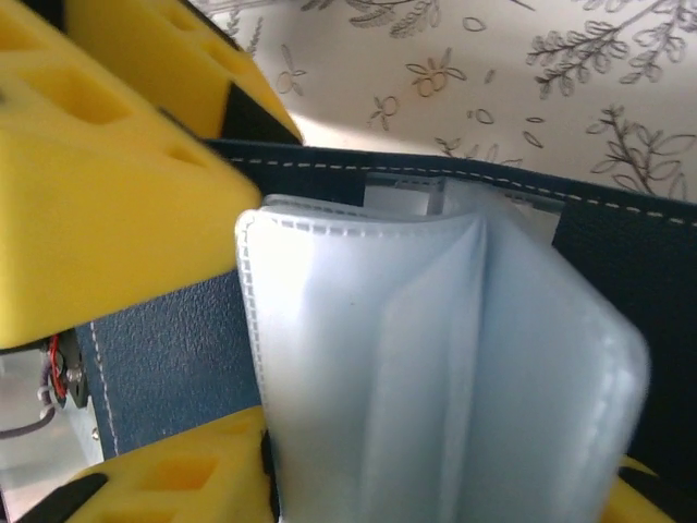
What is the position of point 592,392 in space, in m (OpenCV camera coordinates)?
(0.025, 0.014, 0.044)

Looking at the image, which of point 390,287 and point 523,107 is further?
point 523,107

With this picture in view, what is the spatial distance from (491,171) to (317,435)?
5.5cm

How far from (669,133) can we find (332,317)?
0.248ft

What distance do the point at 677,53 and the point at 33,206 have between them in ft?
0.358

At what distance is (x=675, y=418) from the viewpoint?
0.076 metres

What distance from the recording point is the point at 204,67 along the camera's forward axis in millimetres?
90

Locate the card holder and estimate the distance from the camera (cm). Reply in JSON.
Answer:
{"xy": [164, 372], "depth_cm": 9.5}

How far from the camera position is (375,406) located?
6.3cm

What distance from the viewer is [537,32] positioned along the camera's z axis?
0.097 m

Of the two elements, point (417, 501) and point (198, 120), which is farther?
point (198, 120)

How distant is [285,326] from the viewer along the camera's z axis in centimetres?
6.1

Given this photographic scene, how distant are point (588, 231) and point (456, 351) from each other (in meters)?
0.033

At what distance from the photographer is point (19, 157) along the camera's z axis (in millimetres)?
45

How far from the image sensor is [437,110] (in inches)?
4.55

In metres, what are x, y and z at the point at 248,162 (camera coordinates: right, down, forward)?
(-0.019, -0.018, 0.079)

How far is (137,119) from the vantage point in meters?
0.059

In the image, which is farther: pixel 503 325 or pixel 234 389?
pixel 234 389
